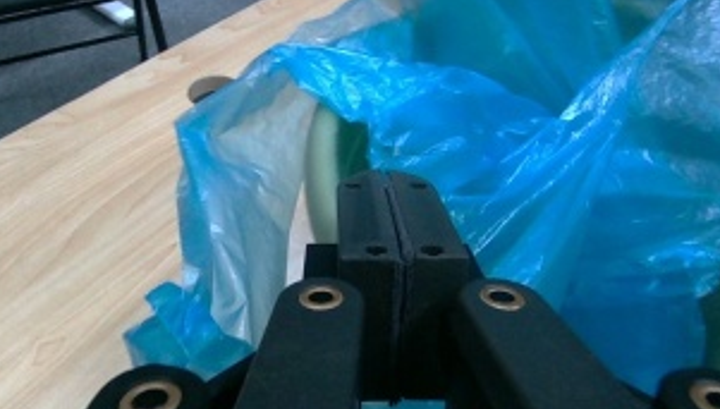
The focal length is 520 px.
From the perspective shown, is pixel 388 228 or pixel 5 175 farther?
pixel 5 175

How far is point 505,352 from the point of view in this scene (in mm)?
63

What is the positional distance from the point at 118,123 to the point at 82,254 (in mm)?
138

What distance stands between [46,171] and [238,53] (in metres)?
0.21

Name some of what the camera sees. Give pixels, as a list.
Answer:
- bag [544,127]

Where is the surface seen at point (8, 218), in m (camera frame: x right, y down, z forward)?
(-0.254, 0.010, 0.360)

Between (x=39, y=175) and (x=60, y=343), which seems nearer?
(x=60, y=343)

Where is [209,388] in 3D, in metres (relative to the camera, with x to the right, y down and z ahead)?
(-0.018, 0.022, 0.060)

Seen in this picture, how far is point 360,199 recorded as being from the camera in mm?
101

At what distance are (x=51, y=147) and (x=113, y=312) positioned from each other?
0.570ft

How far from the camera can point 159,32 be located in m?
1.08

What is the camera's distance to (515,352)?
0.06 meters

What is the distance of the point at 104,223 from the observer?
0.36 metres

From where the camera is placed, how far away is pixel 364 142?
6.12 inches

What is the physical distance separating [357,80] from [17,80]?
5.171 ft

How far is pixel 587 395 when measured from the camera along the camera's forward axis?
0.06m

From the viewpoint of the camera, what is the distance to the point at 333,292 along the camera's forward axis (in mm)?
75

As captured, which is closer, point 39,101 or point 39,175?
point 39,175
